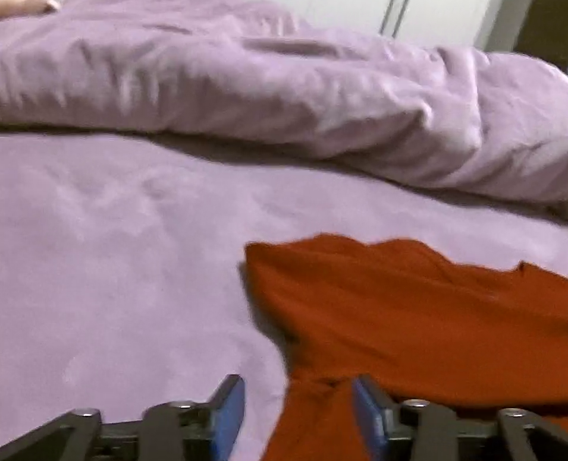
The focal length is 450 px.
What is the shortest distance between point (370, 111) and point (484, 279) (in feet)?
0.869

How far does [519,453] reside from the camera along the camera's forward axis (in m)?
0.070

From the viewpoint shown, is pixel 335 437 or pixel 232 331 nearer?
pixel 335 437

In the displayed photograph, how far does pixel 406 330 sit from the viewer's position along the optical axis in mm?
324

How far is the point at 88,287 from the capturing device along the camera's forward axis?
309 mm

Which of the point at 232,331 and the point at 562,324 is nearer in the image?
the point at 232,331

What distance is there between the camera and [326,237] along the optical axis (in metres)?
0.384

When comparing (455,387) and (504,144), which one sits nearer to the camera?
(455,387)

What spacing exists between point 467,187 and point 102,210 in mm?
513

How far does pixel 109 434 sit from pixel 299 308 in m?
0.235

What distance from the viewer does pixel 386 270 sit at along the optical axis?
36.2cm

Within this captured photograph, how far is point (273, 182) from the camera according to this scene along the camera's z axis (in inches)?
20.88

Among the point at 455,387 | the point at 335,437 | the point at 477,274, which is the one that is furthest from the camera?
the point at 477,274

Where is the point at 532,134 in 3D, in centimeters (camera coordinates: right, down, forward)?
(38.6, -16.0, 61.1)

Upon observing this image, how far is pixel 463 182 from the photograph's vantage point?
0.625 m

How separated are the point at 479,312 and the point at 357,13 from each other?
1.979m

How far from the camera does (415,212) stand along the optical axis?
1.828 feet

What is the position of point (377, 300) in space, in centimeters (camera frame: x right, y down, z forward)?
(7.3, 5.5, 34.3)

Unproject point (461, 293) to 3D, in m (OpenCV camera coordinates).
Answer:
(0.158, 0.054, 0.372)

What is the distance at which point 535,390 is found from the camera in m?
0.287

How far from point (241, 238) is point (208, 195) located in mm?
78

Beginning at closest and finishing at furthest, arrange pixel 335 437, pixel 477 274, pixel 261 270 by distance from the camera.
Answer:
pixel 335 437, pixel 261 270, pixel 477 274

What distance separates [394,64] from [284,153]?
0.781 ft
